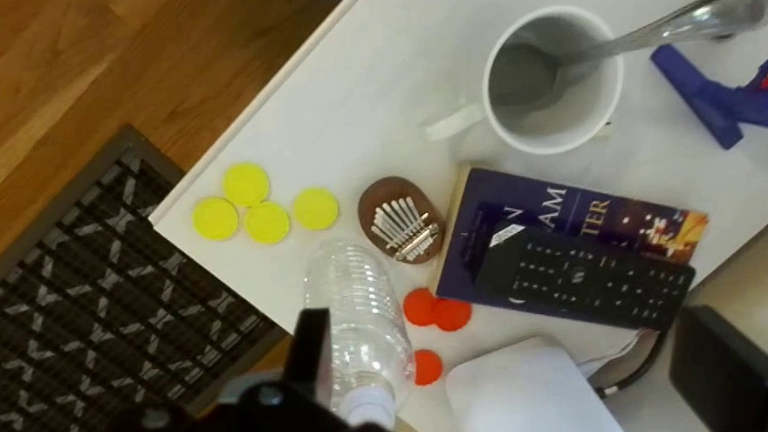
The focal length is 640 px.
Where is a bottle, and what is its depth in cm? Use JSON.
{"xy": [357, 308], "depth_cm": 37.3}
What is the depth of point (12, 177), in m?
1.084
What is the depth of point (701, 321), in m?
0.146
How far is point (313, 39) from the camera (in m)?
0.436
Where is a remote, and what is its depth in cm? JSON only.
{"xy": [586, 279], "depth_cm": 46.2}
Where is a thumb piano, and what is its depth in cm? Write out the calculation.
Position in the image: (399, 218)
Edge pixels: (367, 187), (435, 255)
Apparent size = √((435 − 367)² + (255 − 187)²) = 96 px
Real size ≈ 7.2 cm
Depth = focal length × real size / apparent size = 640 × 7.2 / 96 = 48.0 cm
